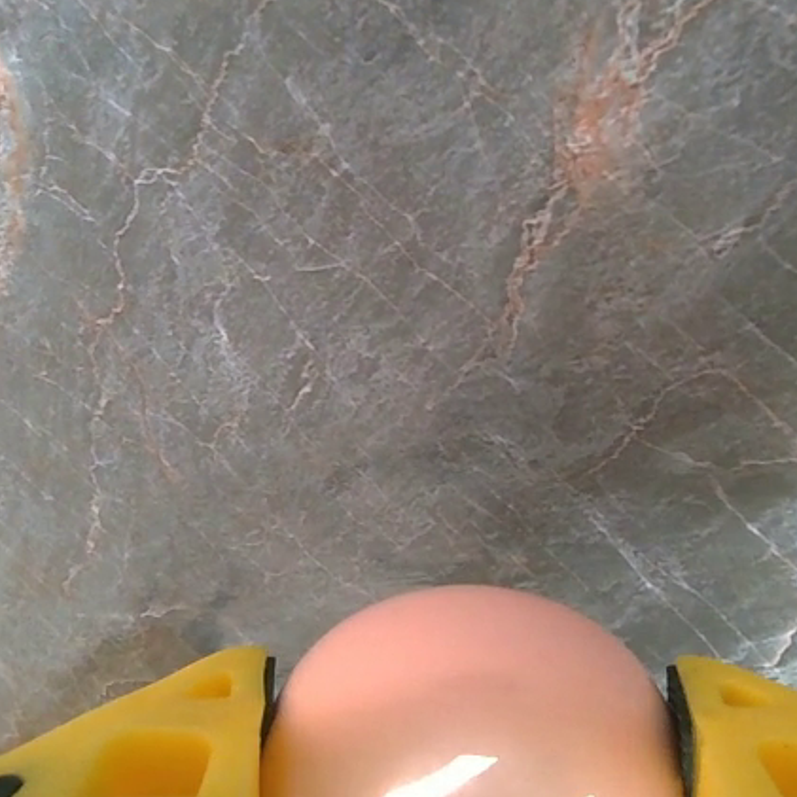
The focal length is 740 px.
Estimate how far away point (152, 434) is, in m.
0.164
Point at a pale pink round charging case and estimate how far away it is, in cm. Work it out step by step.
Location: (470, 733)
Edges: (271, 731), (671, 731)
Span in pixels = 671 - 271 = 400 px
Real span ≈ 4.3 cm
Distance = focal length × real span / span in pixels = 740 × 4.3 / 400 = 8.0 cm
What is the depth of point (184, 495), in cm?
17.0
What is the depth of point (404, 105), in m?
0.101
